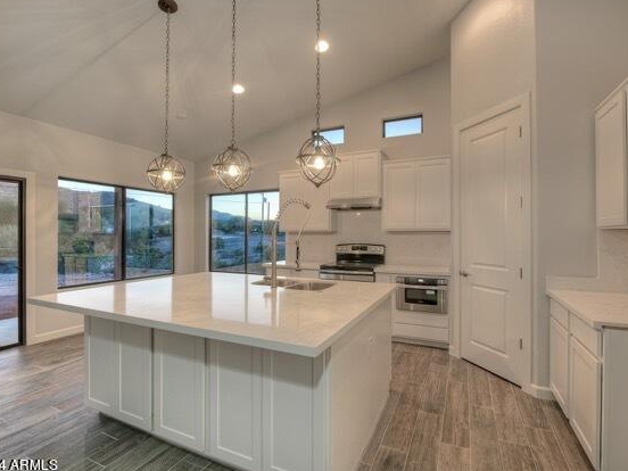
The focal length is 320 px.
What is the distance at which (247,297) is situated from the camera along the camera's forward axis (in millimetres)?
2104

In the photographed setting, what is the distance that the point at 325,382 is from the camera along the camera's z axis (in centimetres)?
144

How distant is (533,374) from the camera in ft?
8.26

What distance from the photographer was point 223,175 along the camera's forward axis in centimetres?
284

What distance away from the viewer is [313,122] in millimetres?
5237

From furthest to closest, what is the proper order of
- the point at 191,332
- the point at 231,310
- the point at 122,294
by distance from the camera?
the point at 122,294
the point at 231,310
the point at 191,332

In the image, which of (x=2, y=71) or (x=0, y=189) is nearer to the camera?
(x=2, y=71)

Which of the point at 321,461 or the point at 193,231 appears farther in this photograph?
the point at 193,231

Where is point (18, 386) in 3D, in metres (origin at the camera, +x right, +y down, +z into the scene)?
(-2.61, 1.34, 2.94)

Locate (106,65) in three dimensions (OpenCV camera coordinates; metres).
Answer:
(-2.15, -1.77, 3.44)

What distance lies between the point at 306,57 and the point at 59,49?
2426 millimetres

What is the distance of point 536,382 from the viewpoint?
2.49 meters

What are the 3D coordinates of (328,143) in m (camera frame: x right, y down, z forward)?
(0.11, -0.66, 2.28)

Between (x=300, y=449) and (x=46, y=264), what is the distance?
4.25m

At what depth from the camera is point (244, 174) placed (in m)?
2.84

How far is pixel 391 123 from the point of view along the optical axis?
4.71 metres

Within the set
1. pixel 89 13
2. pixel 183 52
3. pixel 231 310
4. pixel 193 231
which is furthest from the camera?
pixel 193 231

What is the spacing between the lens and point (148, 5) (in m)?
2.86

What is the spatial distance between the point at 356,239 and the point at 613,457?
140 inches

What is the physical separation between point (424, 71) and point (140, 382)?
15.8 feet

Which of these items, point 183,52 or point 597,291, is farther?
point 183,52

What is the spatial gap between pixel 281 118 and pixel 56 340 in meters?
4.38

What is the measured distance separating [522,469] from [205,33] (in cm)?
437
